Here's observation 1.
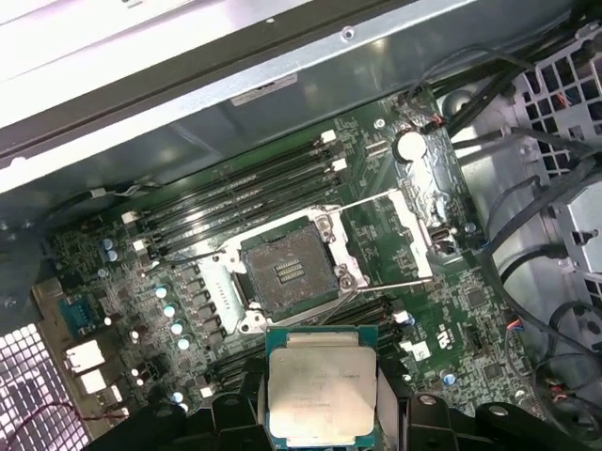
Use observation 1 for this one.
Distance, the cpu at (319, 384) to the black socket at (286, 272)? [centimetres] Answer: Straight-line distance, the cpu at (319, 384) to the black socket at (286, 272): 13.4cm.
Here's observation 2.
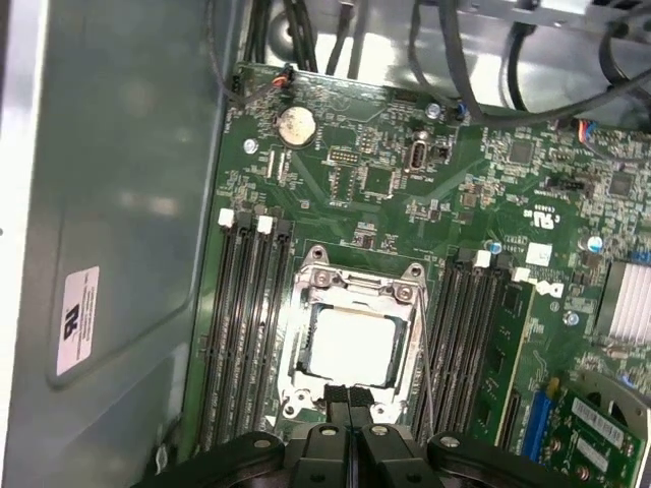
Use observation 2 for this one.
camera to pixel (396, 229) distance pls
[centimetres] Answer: The distance between the lens and pixel (396, 229) is 22.7cm.
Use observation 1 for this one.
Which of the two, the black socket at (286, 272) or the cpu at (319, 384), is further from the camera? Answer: Of the black socket at (286, 272) and the cpu at (319, 384), the one sitting further away is the black socket.
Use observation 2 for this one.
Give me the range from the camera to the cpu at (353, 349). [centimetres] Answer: The z-distance from the camera to the cpu at (353, 349) is 22.6cm.
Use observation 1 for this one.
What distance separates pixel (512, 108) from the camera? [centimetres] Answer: In camera coordinates, pixel (512, 108) has a depth of 28.6cm.
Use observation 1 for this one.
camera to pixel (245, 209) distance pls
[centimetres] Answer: Relative to the camera, pixel (245, 209) sits at a depth of 27.1cm.
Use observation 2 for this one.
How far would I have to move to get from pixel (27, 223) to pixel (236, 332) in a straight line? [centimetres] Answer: Pixel (236, 332) lies at a distance from pixel (27, 223) of about 16.2cm.
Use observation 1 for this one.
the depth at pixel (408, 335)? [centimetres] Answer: The estimated depth of pixel (408, 335) from the camera is 28.0cm.
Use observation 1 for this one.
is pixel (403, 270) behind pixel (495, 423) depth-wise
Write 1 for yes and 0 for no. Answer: 1
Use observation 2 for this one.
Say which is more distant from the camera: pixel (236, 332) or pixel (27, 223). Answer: Depth comparison of pixel (236, 332) and pixel (27, 223): the farther is pixel (236, 332).
